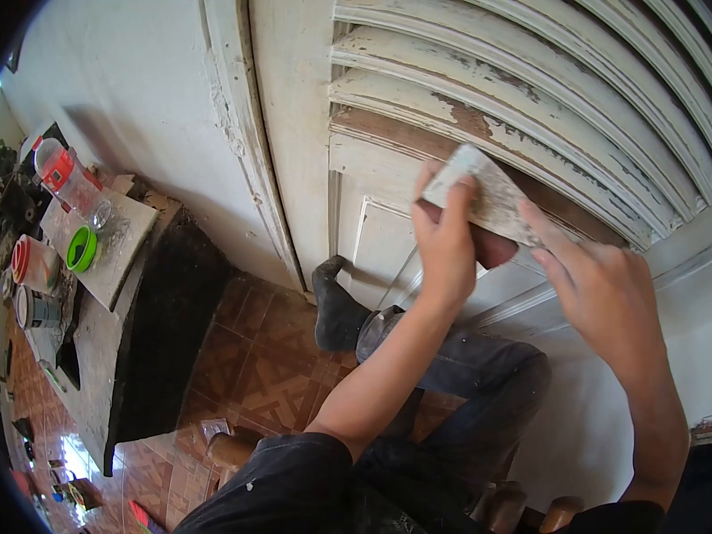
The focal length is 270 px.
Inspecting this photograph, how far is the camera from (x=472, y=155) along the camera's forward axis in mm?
222

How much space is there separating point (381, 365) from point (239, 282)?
922 mm

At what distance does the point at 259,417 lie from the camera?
33.85 inches

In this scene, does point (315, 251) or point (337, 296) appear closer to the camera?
point (337, 296)

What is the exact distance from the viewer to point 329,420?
29.2 cm

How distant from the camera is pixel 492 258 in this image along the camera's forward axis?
0.23 meters

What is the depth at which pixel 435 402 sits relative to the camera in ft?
2.97

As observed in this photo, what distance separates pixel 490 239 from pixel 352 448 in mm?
288

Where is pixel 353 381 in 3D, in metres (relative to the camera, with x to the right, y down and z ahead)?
(-0.005, 0.130, 0.293)

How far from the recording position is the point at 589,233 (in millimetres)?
251

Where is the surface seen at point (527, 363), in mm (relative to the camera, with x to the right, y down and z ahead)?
(325, 188, 426)

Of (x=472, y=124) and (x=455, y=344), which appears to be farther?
(x=455, y=344)

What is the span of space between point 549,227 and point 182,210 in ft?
2.69

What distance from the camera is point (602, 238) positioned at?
0.811ft

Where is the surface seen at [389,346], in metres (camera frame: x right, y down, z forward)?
(0.034, 0.081, 0.270)

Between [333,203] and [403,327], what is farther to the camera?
[333,203]

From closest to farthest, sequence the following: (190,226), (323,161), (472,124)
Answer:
1. (472,124)
2. (323,161)
3. (190,226)

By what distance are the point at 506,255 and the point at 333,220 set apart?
0.33m

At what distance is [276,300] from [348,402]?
2.679 feet

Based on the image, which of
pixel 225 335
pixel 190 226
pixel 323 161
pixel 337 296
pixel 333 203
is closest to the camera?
pixel 323 161

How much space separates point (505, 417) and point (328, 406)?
0.33 metres

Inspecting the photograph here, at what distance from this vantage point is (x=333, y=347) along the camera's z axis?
511mm

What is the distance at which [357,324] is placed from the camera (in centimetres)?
51.6
